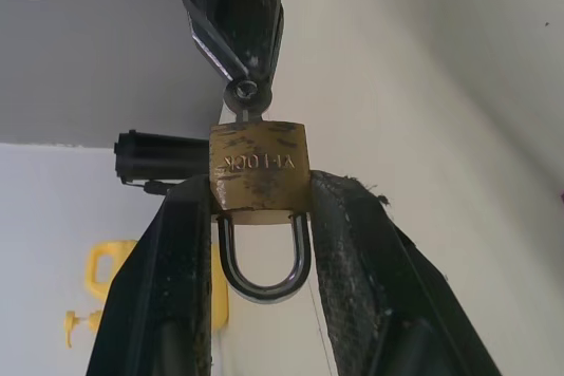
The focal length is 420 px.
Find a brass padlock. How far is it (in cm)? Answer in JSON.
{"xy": [260, 168], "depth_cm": 9.6}
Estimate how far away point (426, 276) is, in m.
0.065
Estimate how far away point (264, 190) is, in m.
0.094
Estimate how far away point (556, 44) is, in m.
0.141
